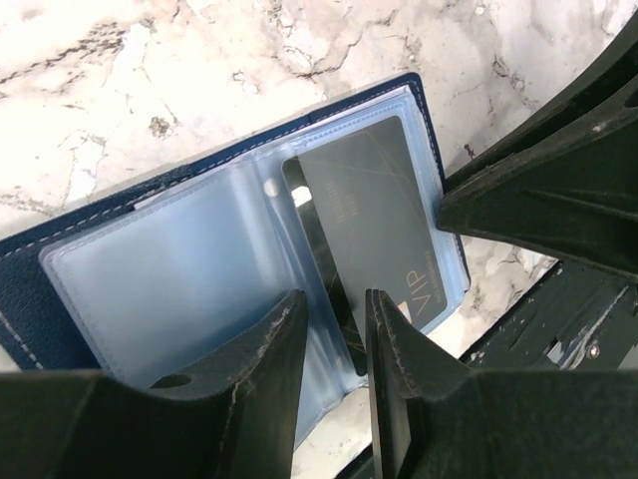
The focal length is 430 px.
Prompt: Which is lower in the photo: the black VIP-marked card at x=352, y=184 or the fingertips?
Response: the fingertips

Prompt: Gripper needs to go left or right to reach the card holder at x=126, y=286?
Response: left

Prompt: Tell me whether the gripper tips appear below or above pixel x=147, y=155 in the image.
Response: below

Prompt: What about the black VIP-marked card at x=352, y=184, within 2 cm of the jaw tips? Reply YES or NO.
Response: NO

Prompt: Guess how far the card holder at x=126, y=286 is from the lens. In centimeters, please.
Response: 11.5 cm

